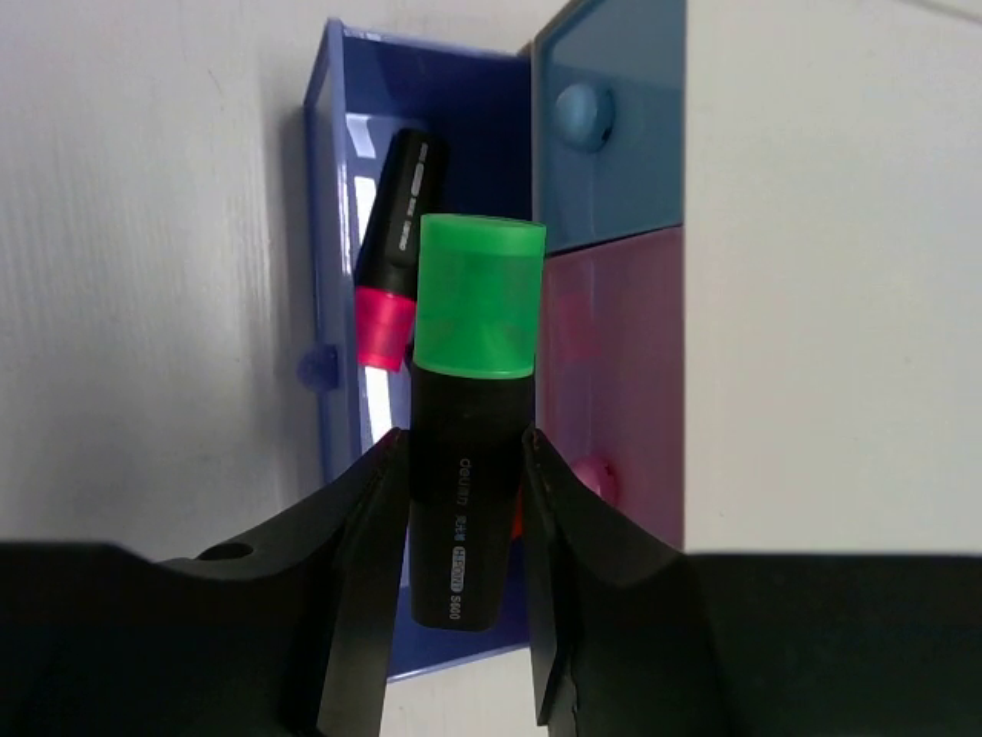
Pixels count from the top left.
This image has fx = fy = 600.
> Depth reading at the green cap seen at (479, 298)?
12.5cm
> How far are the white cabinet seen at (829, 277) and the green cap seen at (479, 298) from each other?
10.8cm
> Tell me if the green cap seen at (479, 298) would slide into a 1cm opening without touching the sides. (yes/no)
no
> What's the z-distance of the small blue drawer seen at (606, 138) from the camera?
17.6cm
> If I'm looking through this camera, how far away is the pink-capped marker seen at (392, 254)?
25.4cm
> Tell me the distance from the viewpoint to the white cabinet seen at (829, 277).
16.9cm
